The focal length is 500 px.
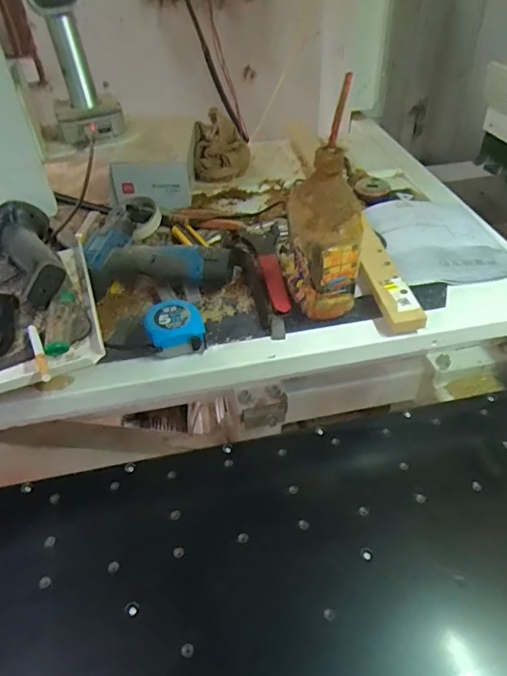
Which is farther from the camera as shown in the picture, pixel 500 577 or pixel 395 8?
pixel 395 8

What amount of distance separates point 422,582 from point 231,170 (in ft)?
2.281

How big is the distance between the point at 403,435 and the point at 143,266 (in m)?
0.399

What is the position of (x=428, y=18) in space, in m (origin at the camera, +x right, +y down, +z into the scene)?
(0.426, -0.777, 1.193)

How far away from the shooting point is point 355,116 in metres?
1.107

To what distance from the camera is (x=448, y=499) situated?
0.576m

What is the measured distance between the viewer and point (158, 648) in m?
0.485

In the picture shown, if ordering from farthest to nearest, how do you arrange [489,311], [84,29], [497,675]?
[84,29]
[489,311]
[497,675]

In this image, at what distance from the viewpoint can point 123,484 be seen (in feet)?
2.019

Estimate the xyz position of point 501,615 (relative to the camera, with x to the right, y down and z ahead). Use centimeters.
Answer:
(24.5, 27.4, 48.7)

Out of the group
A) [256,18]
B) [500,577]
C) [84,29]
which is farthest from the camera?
[256,18]

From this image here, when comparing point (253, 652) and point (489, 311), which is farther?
point (489, 311)

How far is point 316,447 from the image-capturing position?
64.0 cm

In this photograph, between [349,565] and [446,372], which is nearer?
[349,565]

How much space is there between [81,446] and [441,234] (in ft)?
2.892

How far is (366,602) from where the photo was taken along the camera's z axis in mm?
502

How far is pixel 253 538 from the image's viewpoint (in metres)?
0.553

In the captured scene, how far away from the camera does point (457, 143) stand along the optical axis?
1368 mm

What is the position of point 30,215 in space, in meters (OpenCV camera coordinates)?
(-0.245, -0.135, 0.547)

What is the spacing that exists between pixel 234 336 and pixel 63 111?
0.328 meters

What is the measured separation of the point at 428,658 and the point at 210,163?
762 millimetres

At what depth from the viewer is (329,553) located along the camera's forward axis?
53.7cm

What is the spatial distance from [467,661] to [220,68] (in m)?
2.023
